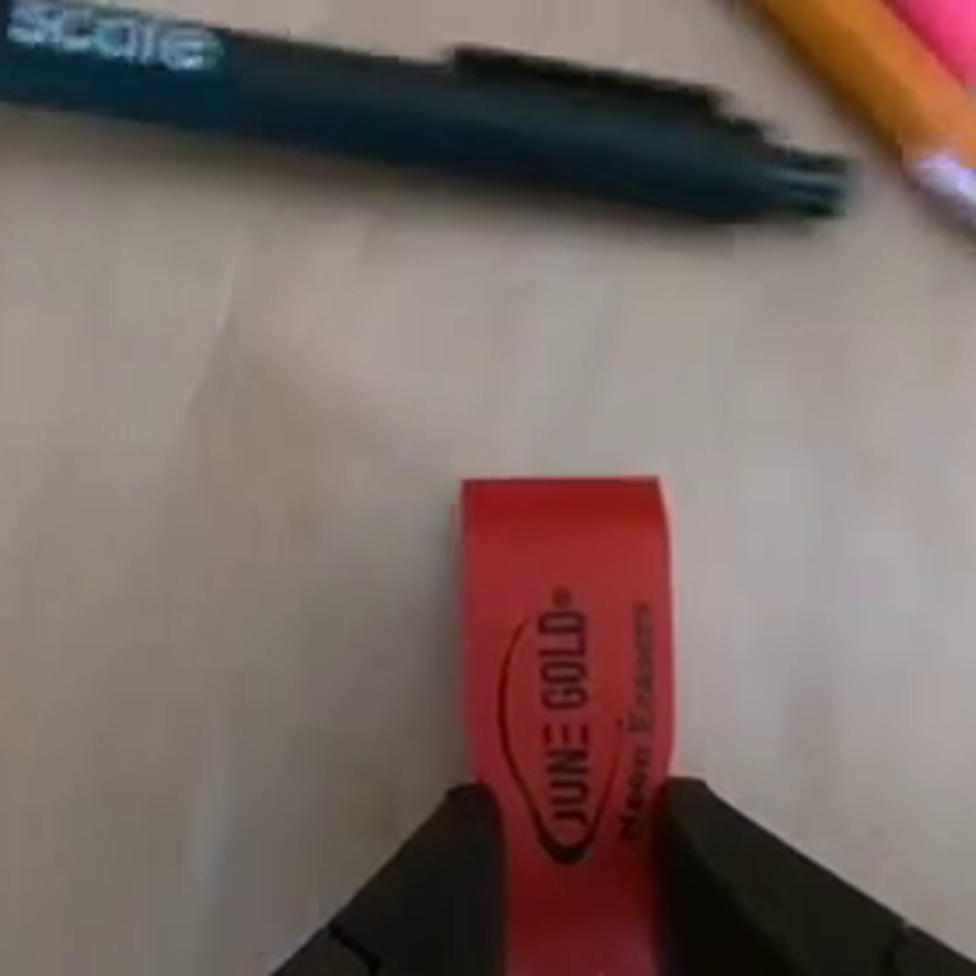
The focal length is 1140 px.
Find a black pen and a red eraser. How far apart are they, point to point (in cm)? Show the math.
Black pen: pixel (176, 78), depth: about 10.9 cm
Red eraser: pixel (568, 736), depth: about 10.0 cm
Offset across the image: about 7.3 cm
Depth offset = 10.9 - 10.0 = 0.9 cm
Straight-line distance = sqrt(offset across the image^2 + depth offset^2) = sqrt(7.3^2 + 0.9^2) = 7.4 cm
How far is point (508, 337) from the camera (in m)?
0.12
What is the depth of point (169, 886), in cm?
11.6
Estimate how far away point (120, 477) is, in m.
0.12
